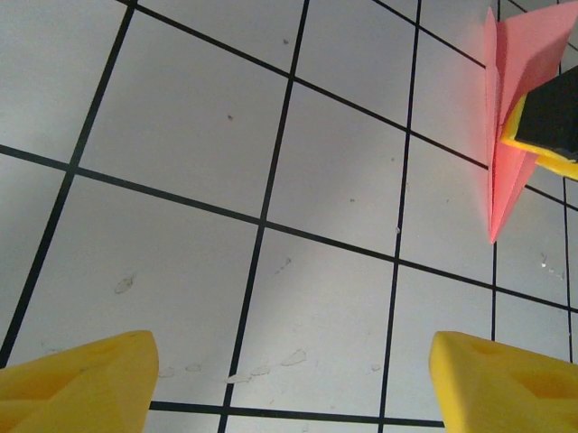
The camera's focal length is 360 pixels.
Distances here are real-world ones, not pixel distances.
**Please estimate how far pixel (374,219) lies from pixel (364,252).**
around 2.4cm

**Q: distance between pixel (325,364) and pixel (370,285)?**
around 5.7cm

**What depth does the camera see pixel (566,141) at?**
around 22.3cm

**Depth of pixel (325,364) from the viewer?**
around 20.8cm

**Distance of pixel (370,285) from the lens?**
around 23.1cm

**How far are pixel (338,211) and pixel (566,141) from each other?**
around 15.1cm

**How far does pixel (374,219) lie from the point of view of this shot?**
around 24.1cm

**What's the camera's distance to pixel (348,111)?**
around 24.8cm

